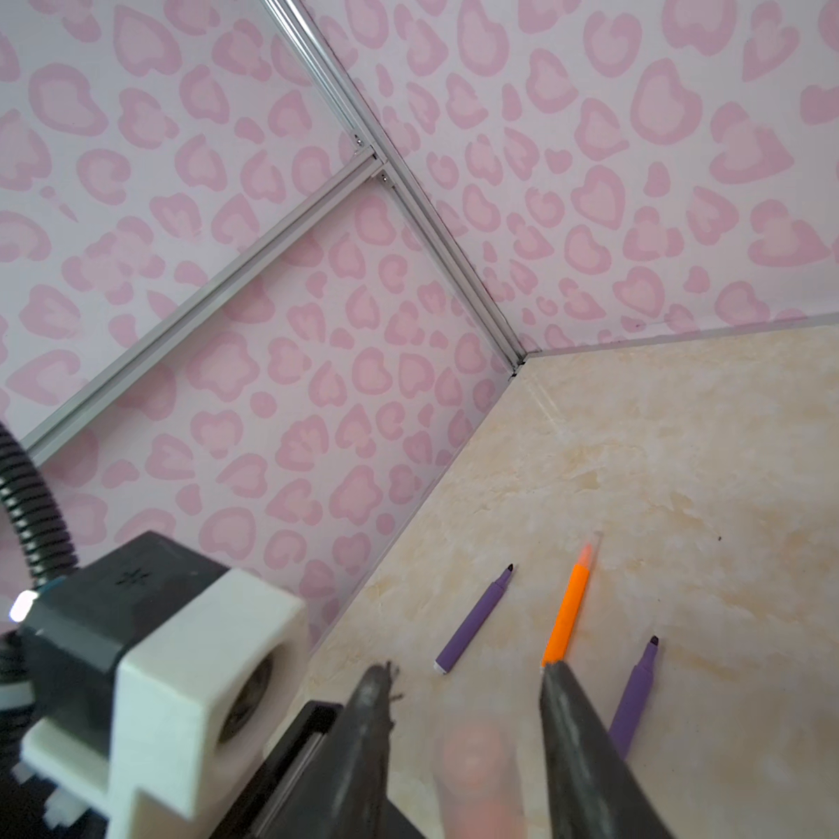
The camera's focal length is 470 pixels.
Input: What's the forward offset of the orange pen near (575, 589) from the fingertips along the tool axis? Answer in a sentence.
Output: The fingertips would draw even with the orange pen near (575, 589) after a forward move of 25.6 centimeters.
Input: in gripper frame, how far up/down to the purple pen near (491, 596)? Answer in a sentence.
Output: The TCP, moving up or down in gripper coordinates to center on the purple pen near (491, 596), needs to go 28.4 centimeters down.
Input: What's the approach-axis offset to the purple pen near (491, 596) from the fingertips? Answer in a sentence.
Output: For the fingertips to be even with the purple pen near (491, 596), the arm must advance 29.7 centimeters.
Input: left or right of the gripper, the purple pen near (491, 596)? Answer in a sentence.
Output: To reach the purple pen near (491, 596), the hand has to go right.
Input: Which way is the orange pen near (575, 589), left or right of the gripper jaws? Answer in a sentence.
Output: Relative to my fingers, the orange pen near (575, 589) is on my right.
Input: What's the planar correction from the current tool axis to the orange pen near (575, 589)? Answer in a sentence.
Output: The in-plane displacement from the gripper axis to the orange pen near (575, 589) amounts to 10.7 centimeters right and 23.5 centimeters down.
